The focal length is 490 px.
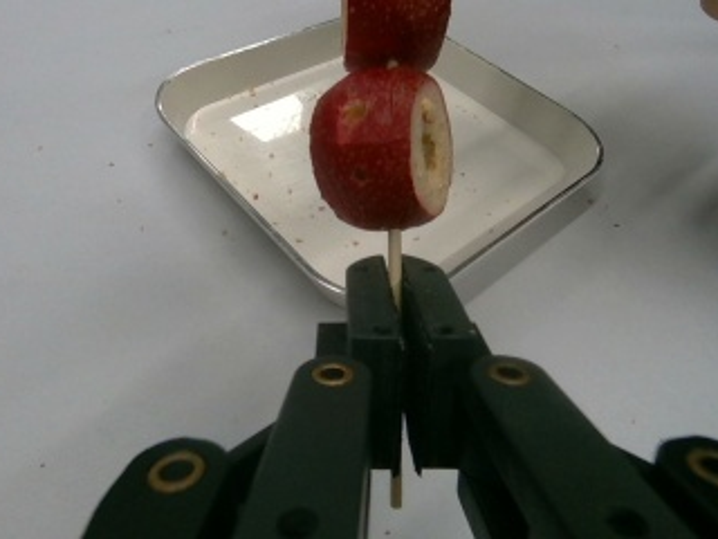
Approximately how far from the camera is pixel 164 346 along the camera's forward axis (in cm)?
15.0

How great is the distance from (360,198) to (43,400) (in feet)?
0.38

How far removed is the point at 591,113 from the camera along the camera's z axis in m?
0.26

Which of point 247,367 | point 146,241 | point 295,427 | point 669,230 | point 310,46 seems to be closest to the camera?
point 295,427

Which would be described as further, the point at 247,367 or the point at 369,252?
the point at 369,252

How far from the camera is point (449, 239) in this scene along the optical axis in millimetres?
189

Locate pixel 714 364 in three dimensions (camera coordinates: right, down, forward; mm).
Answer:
(122, 33, 170)

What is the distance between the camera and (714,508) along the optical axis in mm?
52

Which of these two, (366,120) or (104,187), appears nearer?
(366,120)

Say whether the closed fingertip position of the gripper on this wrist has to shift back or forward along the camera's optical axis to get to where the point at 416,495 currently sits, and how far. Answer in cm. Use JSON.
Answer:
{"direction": "forward", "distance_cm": 1.9}

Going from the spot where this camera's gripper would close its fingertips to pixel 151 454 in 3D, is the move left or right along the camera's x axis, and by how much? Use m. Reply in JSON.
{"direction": "left", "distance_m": 0.030}

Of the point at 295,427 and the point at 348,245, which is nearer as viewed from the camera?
the point at 295,427

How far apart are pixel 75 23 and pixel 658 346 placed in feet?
1.05

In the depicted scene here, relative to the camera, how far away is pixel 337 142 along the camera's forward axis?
0.08 m

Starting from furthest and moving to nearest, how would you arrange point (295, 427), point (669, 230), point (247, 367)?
point (669, 230) > point (247, 367) > point (295, 427)

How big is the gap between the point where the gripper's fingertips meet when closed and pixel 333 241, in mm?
71

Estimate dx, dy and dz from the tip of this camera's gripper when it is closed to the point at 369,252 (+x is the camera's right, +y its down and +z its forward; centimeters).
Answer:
(-0.1, -1.4, 6.7)

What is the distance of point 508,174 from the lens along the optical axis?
0.22 meters

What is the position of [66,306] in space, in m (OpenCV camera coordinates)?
(-0.096, 0.012, 0.155)

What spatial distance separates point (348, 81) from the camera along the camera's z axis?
8.2cm

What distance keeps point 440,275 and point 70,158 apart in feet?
0.57

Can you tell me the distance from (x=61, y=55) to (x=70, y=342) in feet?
0.57

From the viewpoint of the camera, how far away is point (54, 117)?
0.691ft

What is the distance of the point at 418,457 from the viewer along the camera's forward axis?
79mm

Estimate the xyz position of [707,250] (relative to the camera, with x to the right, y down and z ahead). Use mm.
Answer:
(144, -8, 205)

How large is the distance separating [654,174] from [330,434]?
0.23 m

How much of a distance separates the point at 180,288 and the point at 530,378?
128mm
